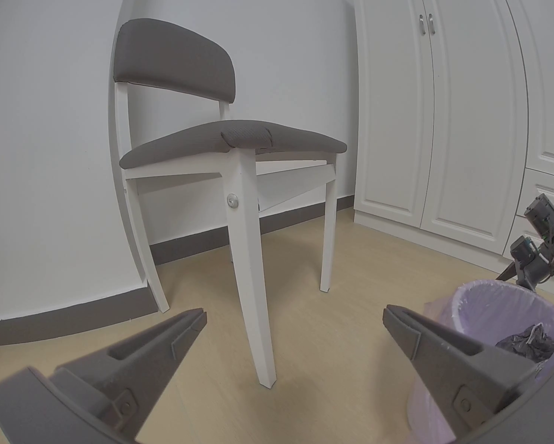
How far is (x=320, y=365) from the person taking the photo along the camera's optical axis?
35.2 centimetres

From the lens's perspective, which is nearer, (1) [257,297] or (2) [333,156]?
(1) [257,297]

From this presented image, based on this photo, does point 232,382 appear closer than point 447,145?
Yes

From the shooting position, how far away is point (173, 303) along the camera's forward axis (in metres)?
0.54

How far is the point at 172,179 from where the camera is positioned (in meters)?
0.47

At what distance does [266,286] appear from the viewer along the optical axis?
61.7cm

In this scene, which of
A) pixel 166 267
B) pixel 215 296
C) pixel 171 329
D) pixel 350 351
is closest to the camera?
pixel 171 329

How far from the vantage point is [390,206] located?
2.889 ft

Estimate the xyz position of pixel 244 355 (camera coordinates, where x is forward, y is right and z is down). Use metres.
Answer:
(0.383, -0.077, 0.299)

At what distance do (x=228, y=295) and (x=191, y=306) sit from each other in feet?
0.38

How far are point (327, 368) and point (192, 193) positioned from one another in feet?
2.40

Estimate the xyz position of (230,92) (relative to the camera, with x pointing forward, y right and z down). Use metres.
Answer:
(0.541, -0.153, -0.414)

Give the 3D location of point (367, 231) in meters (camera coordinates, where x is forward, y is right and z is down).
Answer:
(0.979, 0.486, 0.053)

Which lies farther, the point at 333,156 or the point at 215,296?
the point at 215,296

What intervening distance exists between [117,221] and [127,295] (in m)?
0.20

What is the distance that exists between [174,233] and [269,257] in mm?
401

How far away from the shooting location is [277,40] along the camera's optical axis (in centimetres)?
72.3

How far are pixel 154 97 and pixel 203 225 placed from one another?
1.772 feet

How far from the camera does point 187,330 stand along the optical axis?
0.260 ft

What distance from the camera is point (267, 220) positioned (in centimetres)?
99.3

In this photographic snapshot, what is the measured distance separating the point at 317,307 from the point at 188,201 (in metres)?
0.61

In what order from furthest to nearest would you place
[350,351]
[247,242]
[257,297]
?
[350,351], [257,297], [247,242]

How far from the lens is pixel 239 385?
316mm
